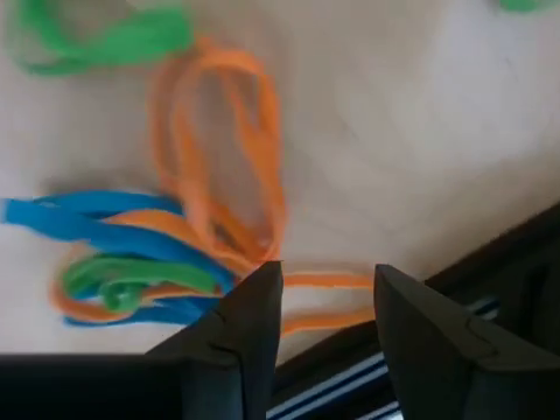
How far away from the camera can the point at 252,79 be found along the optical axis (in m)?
0.10

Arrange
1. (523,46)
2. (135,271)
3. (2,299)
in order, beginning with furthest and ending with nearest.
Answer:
(2,299), (135,271), (523,46)

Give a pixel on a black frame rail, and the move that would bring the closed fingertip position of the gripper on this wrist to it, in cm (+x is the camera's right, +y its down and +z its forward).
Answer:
(527, 252), offset (7.7, -0.3, 2.8)

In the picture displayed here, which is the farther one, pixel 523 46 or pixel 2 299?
pixel 2 299

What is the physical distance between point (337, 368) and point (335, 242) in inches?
2.76

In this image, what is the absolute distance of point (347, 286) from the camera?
152 millimetres

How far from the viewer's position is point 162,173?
115mm

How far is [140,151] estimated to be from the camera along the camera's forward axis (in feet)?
0.36

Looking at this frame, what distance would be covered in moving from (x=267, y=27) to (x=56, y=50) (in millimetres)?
48

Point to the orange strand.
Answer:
(331, 281)

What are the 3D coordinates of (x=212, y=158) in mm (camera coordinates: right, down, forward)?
(-19, -15, 112)

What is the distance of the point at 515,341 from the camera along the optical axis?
62mm

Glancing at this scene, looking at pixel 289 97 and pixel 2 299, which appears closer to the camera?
pixel 289 97

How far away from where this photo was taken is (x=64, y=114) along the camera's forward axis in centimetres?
10.2

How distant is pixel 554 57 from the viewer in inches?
3.89

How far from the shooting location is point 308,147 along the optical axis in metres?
0.11

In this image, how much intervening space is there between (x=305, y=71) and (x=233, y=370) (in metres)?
0.08

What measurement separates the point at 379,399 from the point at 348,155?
0.13m

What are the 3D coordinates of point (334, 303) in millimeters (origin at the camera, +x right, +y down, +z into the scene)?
(23, 40, 161)
